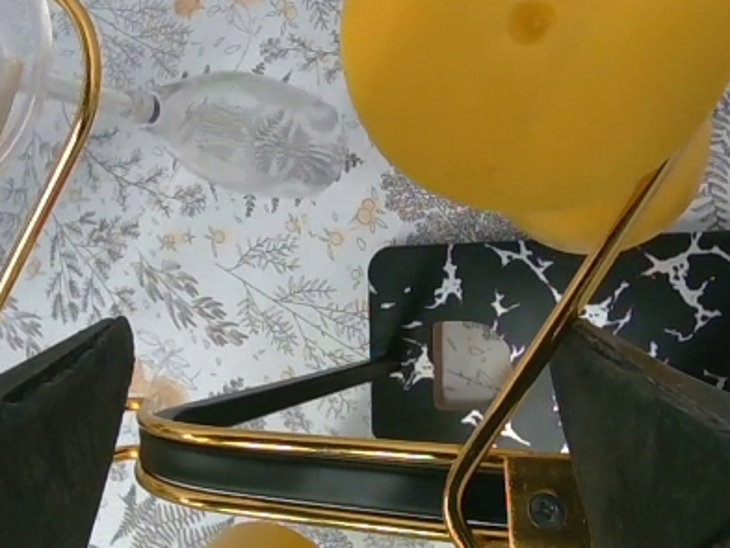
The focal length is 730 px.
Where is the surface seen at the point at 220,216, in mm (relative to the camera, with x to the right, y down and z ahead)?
(-100, -40, 501)

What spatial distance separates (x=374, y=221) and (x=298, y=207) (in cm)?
5.5

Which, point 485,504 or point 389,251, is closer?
point 485,504

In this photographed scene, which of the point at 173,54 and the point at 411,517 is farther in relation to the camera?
the point at 173,54

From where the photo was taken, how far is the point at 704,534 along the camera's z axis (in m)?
0.09

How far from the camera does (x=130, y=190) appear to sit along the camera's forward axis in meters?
0.53

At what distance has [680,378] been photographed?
0.355 feet

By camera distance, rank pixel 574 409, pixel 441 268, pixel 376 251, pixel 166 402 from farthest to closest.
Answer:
1. pixel 166 402
2. pixel 376 251
3. pixel 441 268
4. pixel 574 409

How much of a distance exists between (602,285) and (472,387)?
92mm

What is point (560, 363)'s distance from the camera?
0.471 feet

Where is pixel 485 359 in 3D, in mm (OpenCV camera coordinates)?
(68, 48, 415)

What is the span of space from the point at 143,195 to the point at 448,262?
9.38 inches

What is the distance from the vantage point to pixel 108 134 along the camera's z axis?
1.763 ft

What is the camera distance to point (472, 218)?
0.44 m

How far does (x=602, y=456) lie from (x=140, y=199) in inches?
18.16

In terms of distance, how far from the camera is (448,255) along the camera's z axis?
42.3 cm

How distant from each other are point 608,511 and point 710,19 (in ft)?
0.31

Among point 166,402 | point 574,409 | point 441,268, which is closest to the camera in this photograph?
point 574,409

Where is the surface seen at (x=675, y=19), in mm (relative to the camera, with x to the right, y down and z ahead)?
(60, -49, 139)

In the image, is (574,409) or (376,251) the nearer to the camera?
(574,409)

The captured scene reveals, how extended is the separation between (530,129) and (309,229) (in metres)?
0.34

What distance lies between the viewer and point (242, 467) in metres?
0.16

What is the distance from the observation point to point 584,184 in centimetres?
14.2
